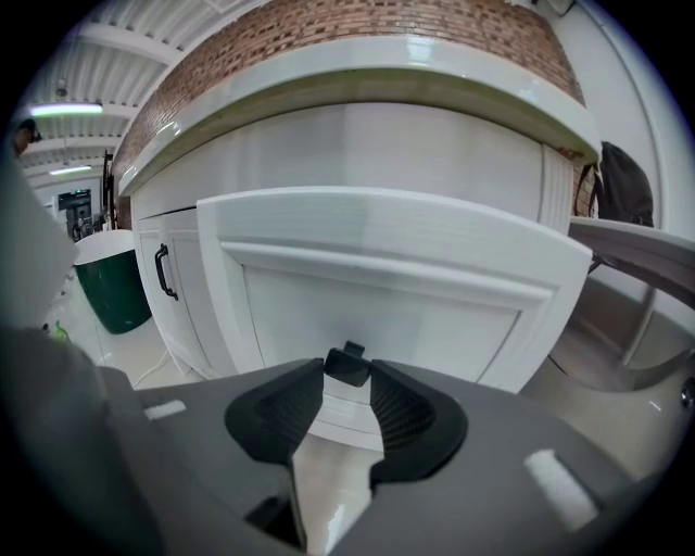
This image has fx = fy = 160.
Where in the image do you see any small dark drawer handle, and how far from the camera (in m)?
349,367, 0.104 m
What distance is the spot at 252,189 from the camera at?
about 0.149 m
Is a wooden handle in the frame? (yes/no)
no
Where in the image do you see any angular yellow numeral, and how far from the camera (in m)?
I can't spot any angular yellow numeral.
